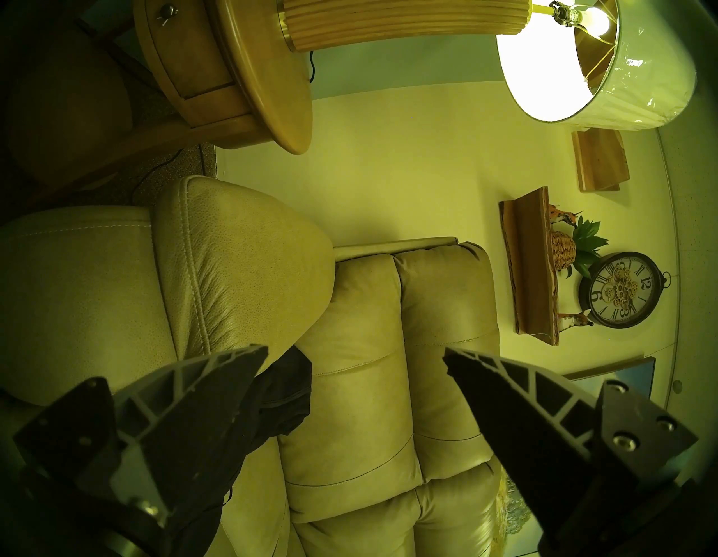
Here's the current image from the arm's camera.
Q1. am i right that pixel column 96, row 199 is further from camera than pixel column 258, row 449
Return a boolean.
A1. true

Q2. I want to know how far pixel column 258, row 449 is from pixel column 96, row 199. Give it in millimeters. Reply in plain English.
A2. The actual distance between pixel column 258, row 449 and pixel column 96, row 199 is close to 785 mm.

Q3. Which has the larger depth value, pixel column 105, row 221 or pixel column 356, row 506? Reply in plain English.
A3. Of pixel column 105, row 221 and pixel column 356, row 506, the more remote from the camera is pixel column 356, row 506.

